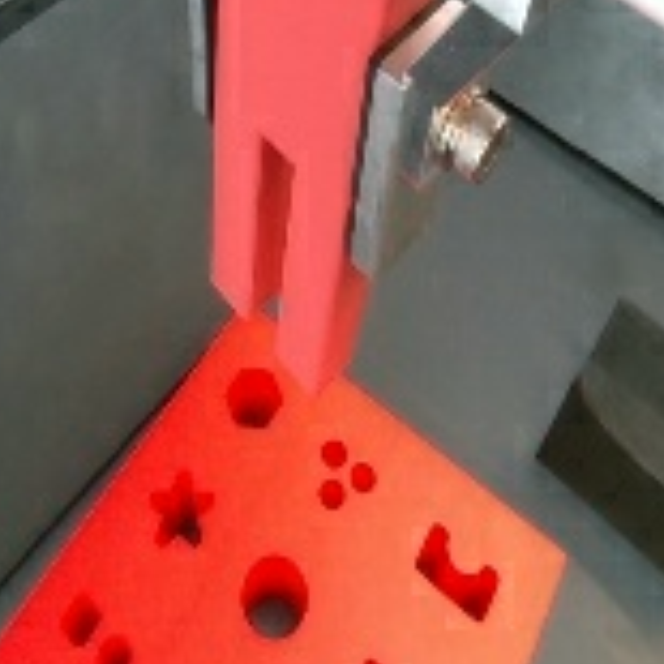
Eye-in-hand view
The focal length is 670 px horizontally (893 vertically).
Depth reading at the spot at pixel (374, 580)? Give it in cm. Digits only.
37.9
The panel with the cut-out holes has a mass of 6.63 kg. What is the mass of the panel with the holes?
The panel's mass is 6.63 kg.
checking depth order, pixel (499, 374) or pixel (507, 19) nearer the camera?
pixel (507, 19)
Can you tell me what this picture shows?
A pair of pinkish-red gripper fingers reaches down to a bright red-orange panel with variously shaped holes, set against dark grey surfaces.
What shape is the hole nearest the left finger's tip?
It looks roughly hexagonal.
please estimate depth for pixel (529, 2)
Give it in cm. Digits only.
9.5
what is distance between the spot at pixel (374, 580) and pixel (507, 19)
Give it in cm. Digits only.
31.2
